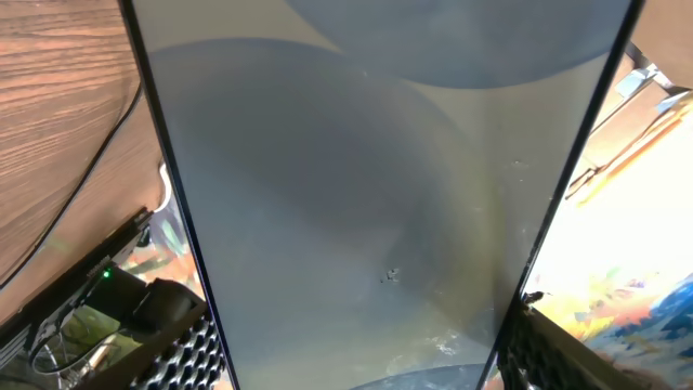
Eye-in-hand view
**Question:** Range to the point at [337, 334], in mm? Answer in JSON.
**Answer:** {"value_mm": 92}

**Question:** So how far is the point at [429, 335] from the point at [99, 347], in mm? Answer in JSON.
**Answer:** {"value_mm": 577}

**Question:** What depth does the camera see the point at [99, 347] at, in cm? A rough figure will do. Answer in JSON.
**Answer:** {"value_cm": 49}

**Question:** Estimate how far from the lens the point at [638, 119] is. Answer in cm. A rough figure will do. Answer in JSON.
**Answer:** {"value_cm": 87}

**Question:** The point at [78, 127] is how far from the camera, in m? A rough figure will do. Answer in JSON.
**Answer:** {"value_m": 0.29}

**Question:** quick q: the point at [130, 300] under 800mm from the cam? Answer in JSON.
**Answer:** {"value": true}

